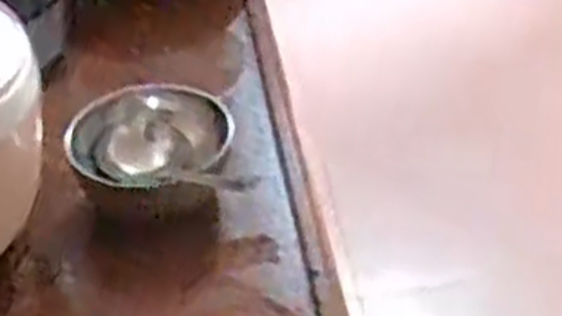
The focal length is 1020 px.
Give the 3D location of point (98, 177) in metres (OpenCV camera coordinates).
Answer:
(-0.132, 0.014, 0.731)

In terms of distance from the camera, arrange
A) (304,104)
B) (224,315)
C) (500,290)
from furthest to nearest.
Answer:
(304,104) > (500,290) > (224,315)

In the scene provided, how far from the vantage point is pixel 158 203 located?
74.5cm

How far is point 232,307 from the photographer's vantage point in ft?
2.282

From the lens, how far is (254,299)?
27.54 inches

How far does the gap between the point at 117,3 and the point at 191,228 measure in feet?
1.034

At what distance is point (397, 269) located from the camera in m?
2.070

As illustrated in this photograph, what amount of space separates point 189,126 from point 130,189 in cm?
7.3

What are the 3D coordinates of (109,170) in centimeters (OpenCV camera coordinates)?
(-12.5, 0.9, 74.0)

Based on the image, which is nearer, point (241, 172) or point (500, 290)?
point (241, 172)

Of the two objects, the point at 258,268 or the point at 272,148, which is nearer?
the point at 258,268

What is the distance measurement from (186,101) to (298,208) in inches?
4.65

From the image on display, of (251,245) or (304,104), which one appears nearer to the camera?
(251,245)

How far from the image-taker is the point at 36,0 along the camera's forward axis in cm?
95.1

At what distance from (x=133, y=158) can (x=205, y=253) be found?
0.103 m

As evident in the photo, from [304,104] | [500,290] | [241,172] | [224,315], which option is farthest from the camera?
[304,104]

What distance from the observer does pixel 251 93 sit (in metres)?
0.866

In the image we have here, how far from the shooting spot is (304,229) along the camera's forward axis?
0.740m

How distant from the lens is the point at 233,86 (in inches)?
35.52

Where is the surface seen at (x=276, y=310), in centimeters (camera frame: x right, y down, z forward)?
(-0.3, 10.3, 69.0)

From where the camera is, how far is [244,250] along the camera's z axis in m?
0.727

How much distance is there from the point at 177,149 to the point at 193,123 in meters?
0.026

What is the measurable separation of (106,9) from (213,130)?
0.819 feet
